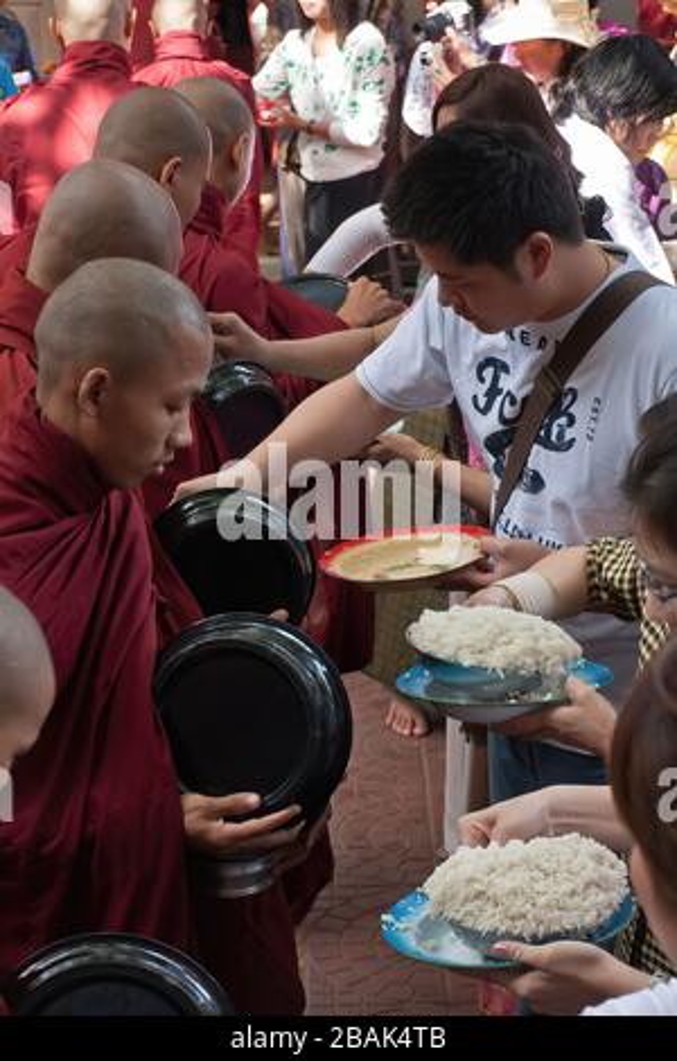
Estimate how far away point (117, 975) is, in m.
1.767
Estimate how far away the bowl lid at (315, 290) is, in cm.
445.3
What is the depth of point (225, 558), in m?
2.758
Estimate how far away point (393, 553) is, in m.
3.049
